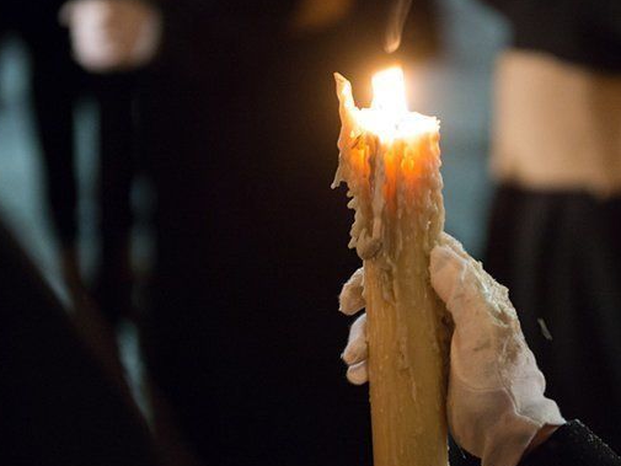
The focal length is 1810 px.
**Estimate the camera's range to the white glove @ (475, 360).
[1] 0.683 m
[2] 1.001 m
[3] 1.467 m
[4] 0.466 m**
2

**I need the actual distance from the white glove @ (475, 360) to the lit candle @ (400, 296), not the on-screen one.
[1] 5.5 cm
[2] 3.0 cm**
1

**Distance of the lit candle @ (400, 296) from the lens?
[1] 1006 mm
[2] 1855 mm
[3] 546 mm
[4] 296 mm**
1

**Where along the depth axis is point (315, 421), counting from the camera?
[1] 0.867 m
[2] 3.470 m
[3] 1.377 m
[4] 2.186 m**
3

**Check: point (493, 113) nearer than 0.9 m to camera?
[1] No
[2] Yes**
1

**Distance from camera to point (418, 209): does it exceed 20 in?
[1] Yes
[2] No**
1

